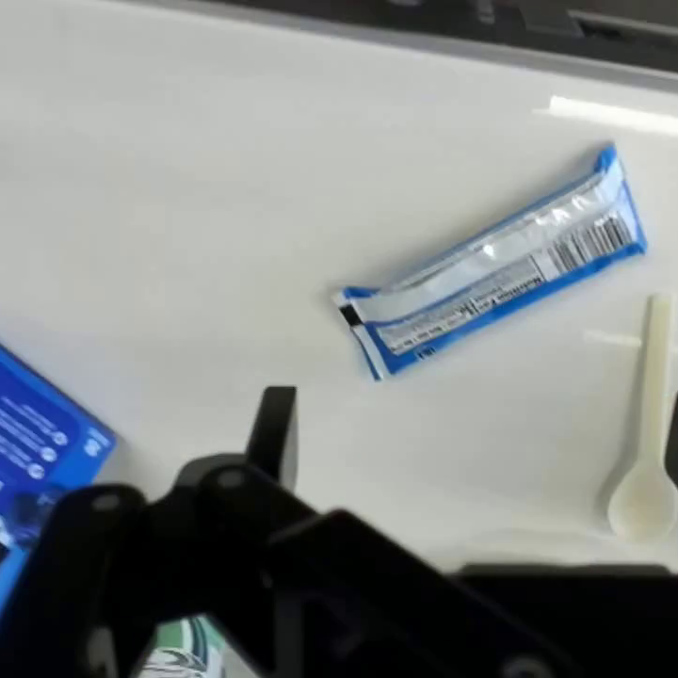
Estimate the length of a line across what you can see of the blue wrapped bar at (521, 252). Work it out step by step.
True size ≈ 13.4 cm
Edge pixels: (356, 340), (631, 194)
Apparent size = √((631 - 356)² + (340 - 194)²) = 311 px
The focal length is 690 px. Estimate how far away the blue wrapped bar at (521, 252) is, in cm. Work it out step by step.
Distance = focal length · true size / apparent size = 690 · 13.4 / 311 = 29.7 cm
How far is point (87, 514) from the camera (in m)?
0.10
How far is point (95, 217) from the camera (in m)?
0.31
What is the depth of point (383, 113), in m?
0.28
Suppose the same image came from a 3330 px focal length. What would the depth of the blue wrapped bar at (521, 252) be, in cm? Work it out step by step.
Distance = focal length · true size / apparent size = 3330 · 13.4 / 311 = 143.5 cm
